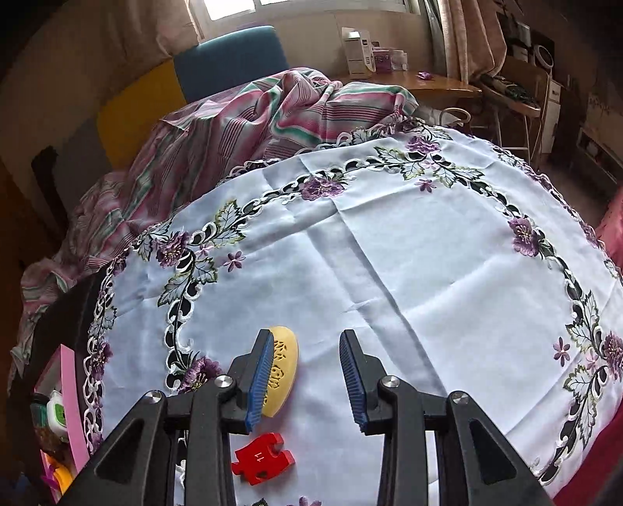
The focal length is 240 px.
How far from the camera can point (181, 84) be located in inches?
21.35

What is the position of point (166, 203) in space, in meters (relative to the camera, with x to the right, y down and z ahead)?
(-0.341, -0.167, 0.494)

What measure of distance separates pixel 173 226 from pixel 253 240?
0.553 ft

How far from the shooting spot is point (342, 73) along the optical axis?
0.822 m

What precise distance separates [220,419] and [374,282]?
0.600 ft

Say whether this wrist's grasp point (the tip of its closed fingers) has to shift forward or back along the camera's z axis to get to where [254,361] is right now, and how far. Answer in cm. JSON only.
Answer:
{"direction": "back", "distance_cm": 3.8}

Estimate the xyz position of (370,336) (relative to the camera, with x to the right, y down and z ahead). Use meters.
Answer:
(0.053, 0.054, 0.188)

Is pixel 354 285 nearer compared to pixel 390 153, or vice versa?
pixel 354 285

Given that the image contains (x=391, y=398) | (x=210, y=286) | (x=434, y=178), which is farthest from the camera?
(x=434, y=178)

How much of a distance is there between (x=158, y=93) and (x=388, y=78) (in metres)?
0.872

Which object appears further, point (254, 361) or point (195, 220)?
point (195, 220)

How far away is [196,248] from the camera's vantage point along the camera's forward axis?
0.303 meters

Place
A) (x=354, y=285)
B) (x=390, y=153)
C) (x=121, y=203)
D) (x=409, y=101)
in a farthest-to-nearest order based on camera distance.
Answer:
(x=121, y=203) → (x=409, y=101) → (x=390, y=153) → (x=354, y=285)

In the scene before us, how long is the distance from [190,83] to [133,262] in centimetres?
67.2

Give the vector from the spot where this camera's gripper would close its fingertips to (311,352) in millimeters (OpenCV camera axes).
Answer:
(3, 31, 62)

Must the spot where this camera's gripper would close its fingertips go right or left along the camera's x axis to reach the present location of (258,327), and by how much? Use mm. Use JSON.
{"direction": "left", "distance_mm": 45}

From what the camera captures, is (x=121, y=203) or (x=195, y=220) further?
(x=121, y=203)

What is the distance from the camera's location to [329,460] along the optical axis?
13.4 cm

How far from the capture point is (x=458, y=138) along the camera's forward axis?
1.105 ft

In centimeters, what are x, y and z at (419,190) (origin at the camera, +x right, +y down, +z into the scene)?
(14.8, -10.6, 27.4)

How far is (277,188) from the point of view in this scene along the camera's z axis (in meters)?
0.338

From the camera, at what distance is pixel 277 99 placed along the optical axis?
41.7 cm

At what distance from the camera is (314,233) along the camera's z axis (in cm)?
26.8

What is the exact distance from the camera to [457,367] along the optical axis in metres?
0.150

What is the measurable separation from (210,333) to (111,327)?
18.7 centimetres

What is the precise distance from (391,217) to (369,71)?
0.861m

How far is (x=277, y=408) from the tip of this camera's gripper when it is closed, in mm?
72
